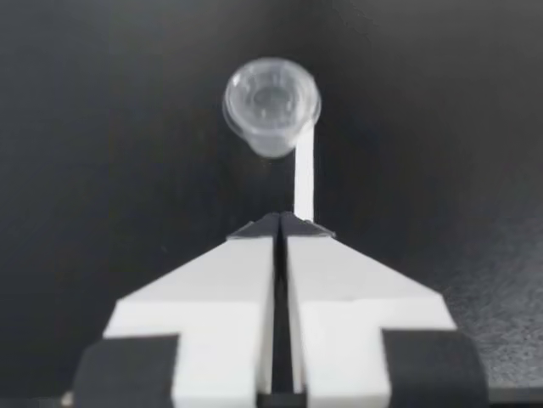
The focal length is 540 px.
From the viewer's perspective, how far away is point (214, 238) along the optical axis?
0.252m

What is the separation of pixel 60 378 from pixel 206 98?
15.3 cm

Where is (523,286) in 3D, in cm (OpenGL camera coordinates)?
(10.5, -3.8, -24.2)

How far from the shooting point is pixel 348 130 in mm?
279

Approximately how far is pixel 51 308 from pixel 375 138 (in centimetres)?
17.3

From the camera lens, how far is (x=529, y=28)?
30.8 centimetres

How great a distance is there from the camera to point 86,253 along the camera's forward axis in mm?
249

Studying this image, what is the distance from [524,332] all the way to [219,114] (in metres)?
0.179

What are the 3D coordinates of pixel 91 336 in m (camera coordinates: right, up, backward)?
(-0.085, -0.058, -0.233)

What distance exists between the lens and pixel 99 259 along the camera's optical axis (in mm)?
248

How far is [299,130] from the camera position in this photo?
0.805 feet

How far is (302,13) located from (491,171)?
0.140m

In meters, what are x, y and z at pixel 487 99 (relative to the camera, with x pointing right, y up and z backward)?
(0.106, 0.054, -0.287)

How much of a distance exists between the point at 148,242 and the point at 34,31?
0.152m

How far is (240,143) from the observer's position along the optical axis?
0.905ft

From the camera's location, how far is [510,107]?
0.935 feet

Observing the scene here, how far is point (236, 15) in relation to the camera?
12.39 inches

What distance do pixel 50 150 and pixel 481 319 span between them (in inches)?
8.73
